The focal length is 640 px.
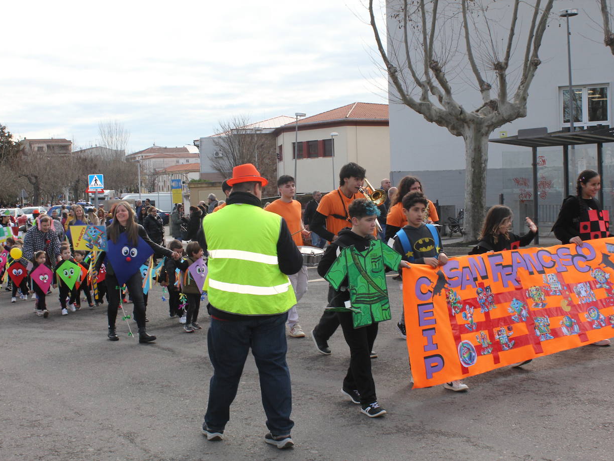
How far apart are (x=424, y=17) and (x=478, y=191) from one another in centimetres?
485

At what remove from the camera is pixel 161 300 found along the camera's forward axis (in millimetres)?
11568

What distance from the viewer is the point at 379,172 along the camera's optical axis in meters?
51.4

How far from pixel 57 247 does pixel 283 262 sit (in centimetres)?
857

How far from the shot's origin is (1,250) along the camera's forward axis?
14.3 meters

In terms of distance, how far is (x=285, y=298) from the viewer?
4.45 meters

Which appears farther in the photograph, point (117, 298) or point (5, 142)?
point (5, 142)

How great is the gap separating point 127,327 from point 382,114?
45666 mm

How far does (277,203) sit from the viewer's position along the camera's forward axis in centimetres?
812

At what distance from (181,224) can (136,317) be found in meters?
15.5

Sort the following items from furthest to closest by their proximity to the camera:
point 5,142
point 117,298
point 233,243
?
1. point 5,142
2. point 117,298
3. point 233,243

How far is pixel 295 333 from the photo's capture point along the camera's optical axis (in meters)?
7.82

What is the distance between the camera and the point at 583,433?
4417mm

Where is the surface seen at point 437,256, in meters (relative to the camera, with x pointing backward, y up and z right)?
(-5.83, -0.24, 1.19)

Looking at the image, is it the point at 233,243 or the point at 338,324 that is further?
the point at 338,324

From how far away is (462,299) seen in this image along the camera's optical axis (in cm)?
570

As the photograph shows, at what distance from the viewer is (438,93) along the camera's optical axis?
18.2 meters

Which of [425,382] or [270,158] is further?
[270,158]

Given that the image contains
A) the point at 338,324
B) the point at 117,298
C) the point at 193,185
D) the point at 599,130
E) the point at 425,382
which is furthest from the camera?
the point at 193,185

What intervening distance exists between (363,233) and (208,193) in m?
44.1

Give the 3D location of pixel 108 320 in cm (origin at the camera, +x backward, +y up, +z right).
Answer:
(-833, -117, -258)

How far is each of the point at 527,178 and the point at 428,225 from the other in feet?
45.4

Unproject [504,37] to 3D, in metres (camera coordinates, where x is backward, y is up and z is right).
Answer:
(-25.42, 7.62, 7.79)
